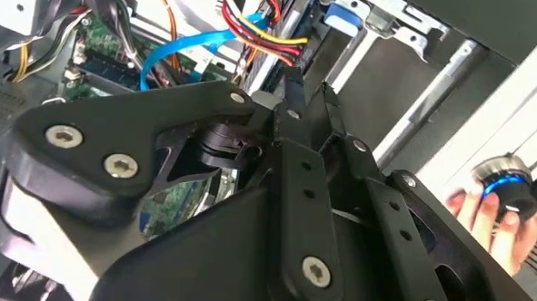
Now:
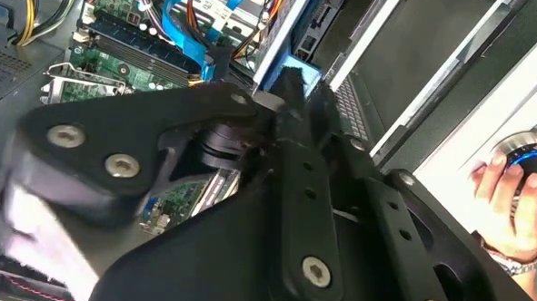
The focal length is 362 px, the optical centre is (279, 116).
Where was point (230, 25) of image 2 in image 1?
[214, 61]
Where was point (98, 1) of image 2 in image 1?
[88, 40]
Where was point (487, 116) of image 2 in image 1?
[463, 143]
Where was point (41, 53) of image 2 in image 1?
[35, 88]
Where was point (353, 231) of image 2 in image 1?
on the gripper
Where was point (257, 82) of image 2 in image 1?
hidden
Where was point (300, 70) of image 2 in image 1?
hidden
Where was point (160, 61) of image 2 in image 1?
hidden
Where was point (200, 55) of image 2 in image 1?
hidden
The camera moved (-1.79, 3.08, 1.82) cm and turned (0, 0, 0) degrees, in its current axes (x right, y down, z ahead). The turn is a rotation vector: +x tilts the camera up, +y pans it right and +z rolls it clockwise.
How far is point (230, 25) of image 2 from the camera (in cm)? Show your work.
Same point in image 1: (214, 61)
Lens distortion: small
Without the rotation = (214, 61) rotated by (0, 0, 0) degrees = (214, 61)
Disparity in y = 61 - 25 = 36 px
Pixels from centre = 61 - 116 = -55 px
Depth = (focal length × move down - pixels from centre × move ahead) / disparity = (362 × 3.08 - (-55) × 1.82) / 36 = (1114.96 - (-100.1)) / 36 = 1215.06 / 36 = 33.8 cm
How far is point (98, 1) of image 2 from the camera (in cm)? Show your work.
Same point in image 1: (88, 40)
Lens distortion: small
Without the rotation = (88, 40) rotated by (0, 0, 0) degrees = (88, 40)
Disparity in y = 40 - 1 = 39 px
Pixels from centre = 40 - 116 = -76 px
Depth = (focal length × move down - pixels from centre × move ahead) / disparity = (362 × 3.08 - (-76) × 1.82) / 39 = (1114.96 - (-138.32)) / 39 = 1253.28 / 39 = 32.1 cm
